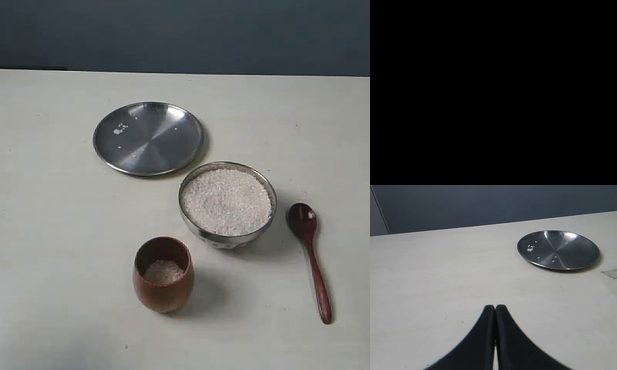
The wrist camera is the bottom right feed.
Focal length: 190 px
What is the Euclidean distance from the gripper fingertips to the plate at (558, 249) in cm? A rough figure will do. 42
